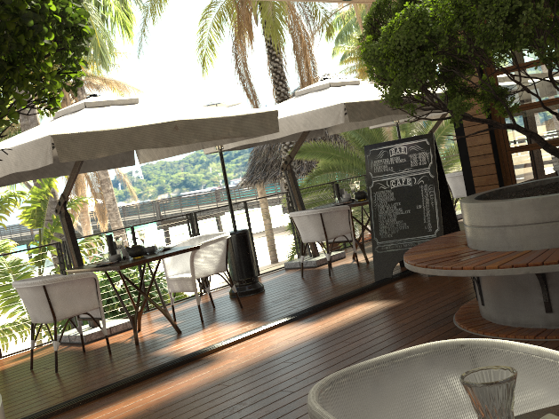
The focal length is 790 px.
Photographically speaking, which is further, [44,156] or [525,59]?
[525,59]

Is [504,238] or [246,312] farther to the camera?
[246,312]

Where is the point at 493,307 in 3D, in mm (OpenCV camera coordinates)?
(1451, 663, 5357)

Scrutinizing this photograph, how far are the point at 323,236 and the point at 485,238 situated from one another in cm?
391

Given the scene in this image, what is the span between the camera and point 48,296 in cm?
657

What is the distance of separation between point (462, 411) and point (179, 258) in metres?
6.20

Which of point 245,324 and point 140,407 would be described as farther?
point 245,324

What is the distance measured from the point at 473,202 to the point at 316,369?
1.55m

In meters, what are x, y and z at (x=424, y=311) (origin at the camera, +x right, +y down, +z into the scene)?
(1.15, 0.80, 6.27)

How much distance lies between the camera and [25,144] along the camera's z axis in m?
6.03

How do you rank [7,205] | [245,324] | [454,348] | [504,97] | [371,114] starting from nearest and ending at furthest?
[454,348] < [504,97] < [245,324] < [371,114] < [7,205]

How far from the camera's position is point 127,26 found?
28.6 metres

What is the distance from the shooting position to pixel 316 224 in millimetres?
9050

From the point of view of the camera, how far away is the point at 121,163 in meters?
8.97

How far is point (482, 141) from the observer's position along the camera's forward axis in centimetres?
898

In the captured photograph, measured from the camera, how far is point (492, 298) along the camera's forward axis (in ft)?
17.5

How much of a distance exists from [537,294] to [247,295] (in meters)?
4.24

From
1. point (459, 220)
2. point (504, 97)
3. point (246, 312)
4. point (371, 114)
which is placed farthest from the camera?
point (459, 220)

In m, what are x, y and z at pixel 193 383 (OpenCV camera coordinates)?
(-0.58, 1.17, 5.40)

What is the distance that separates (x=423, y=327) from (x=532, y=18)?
2.46 meters

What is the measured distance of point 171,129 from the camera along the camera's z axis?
6510mm

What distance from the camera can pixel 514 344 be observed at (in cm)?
202

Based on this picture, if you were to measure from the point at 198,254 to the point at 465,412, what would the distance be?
225 inches
